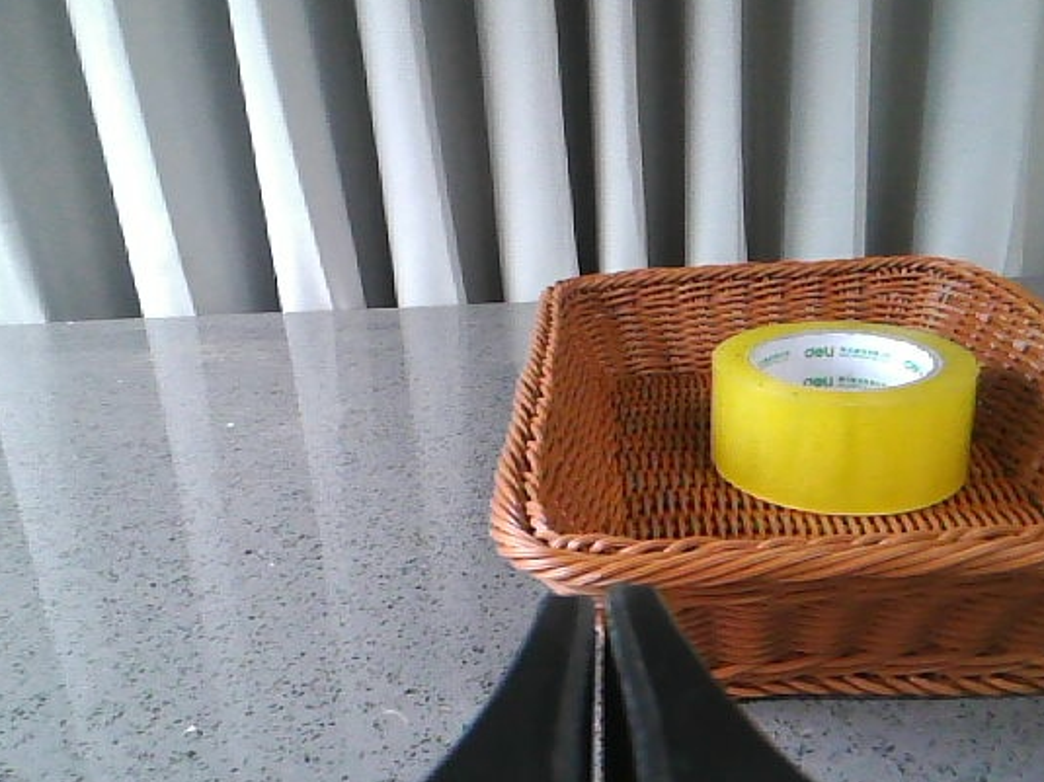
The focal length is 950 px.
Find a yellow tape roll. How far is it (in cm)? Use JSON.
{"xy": [840, 416], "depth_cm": 37.3}
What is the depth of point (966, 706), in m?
0.291
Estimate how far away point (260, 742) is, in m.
0.294
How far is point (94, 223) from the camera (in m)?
0.791
